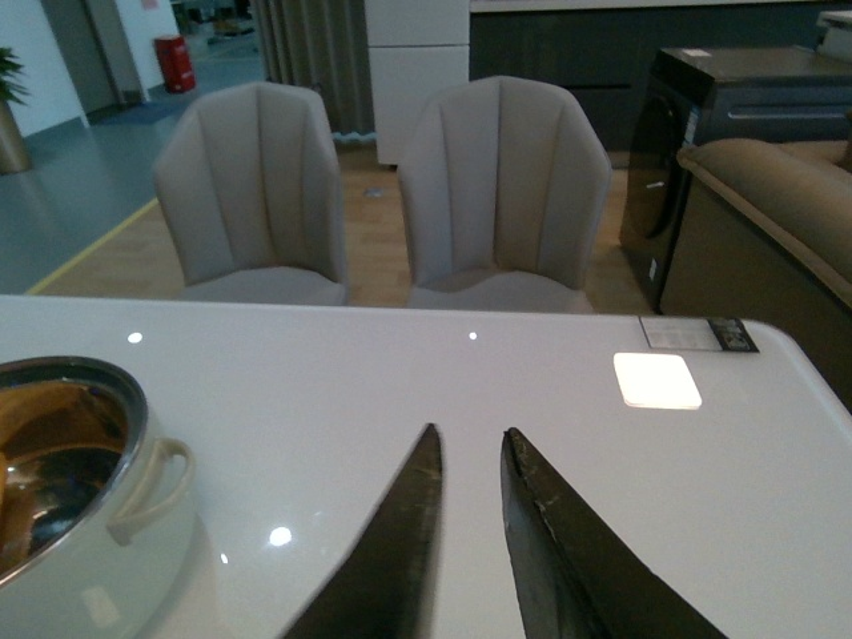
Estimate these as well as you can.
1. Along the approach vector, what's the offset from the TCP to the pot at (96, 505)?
I'd say 0.152 metres.
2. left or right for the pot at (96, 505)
That's left.
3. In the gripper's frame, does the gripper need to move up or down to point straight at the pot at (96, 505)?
Move down.
